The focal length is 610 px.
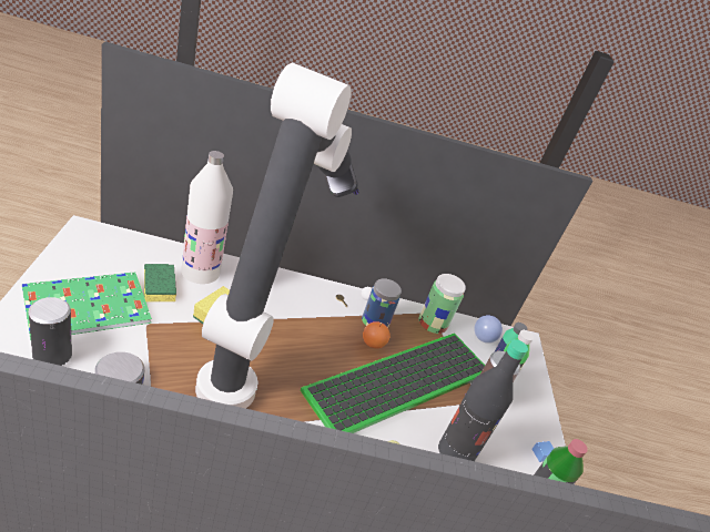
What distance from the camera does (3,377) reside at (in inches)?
20.64

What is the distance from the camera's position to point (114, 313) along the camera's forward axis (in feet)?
4.08

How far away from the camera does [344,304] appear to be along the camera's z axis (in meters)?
1.46

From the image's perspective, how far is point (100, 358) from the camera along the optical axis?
116.2 cm

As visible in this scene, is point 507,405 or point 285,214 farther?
point 507,405

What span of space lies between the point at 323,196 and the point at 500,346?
585 mm

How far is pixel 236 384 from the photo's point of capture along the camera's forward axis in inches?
44.17

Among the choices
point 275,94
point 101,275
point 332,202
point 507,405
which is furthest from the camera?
point 332,202

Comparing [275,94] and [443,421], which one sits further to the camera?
[443,421]

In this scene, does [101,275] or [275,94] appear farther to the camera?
[101,275]

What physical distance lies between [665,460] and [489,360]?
151.9cm

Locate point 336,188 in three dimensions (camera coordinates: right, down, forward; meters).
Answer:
(-0.038, -0.158, 1.257)

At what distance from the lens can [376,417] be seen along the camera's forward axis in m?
1.20

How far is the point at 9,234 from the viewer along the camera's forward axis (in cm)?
239.7

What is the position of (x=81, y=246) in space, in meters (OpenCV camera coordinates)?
(-0.619, -0.044, 1.388)

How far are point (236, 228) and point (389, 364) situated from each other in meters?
0.62

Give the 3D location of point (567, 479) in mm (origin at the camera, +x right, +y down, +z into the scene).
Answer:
(378, 380, 1091)

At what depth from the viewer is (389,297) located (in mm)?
1353

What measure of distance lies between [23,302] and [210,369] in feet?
1.34

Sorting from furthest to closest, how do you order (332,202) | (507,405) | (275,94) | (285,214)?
1. (332,202)
2. (507,405)
3. (285,214)
4. (275,94)

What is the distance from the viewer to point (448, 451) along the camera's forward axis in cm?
116.6

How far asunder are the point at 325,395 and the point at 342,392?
36mm

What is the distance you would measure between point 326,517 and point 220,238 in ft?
2.72
